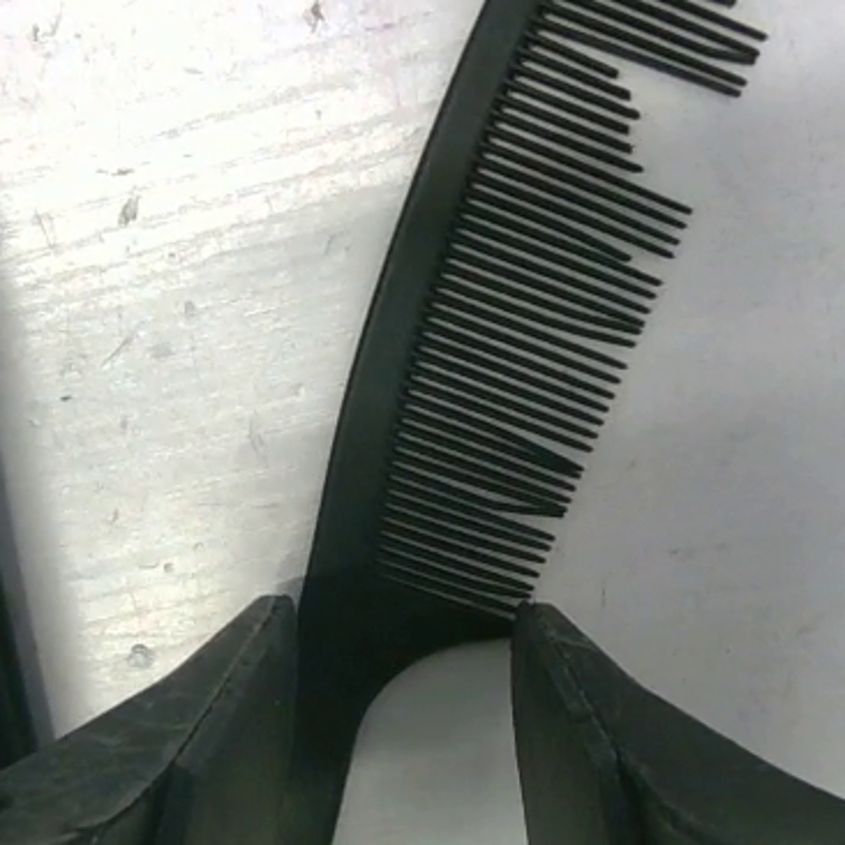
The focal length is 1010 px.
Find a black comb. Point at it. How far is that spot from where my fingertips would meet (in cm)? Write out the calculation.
Where the fingertips would meet: at (401, 620), depth: about 14.9 cm
Black comb: at (534, 232), depth: about 13.6 cm
Forward = object depth - fingertip depth = 13.6 - 14.9 = -1.3 cm
Right of the fingertips: about 1.8 cm
Down from the fingertips: about -5.4 cm
Total distance = sqrt(forward^2 + right^2 + down^2) = sqrt((-1.3)^2 + 1.8^2 + (-5.4)^2) = 5.8 cm
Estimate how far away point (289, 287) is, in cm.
13.9
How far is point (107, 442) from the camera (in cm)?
14.5
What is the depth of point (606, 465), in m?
0.144
